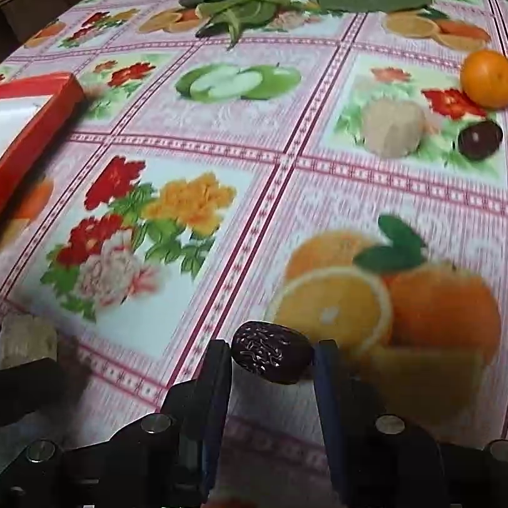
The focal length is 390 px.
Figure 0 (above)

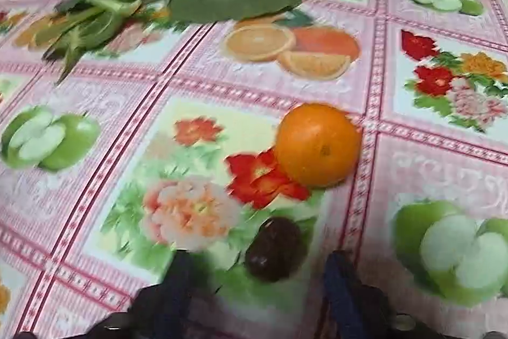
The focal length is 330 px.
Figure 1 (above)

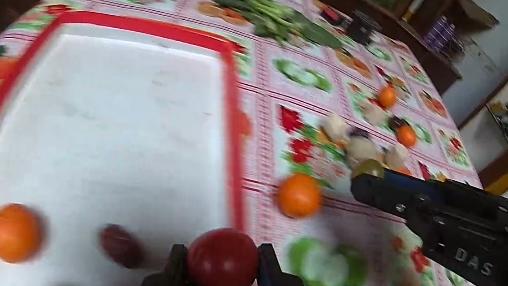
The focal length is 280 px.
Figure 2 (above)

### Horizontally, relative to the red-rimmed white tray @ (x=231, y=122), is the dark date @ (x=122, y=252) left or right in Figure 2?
Left.

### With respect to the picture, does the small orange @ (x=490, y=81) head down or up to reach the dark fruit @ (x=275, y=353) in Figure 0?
Down.

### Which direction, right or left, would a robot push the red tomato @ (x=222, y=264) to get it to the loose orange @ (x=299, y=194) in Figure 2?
Right.

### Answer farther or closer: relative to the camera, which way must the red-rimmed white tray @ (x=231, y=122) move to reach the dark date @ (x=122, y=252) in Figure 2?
Closer.

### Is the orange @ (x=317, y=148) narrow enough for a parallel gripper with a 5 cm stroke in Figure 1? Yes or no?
Yes.

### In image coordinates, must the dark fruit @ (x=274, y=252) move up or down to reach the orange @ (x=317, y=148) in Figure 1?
Up.

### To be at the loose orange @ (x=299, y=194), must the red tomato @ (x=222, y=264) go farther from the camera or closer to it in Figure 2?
Farther.

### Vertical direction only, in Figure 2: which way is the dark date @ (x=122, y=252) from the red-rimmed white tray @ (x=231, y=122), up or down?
Down.

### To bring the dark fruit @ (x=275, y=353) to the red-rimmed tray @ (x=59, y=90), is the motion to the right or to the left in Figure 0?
Left.

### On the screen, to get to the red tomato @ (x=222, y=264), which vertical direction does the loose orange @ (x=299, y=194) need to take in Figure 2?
Down.

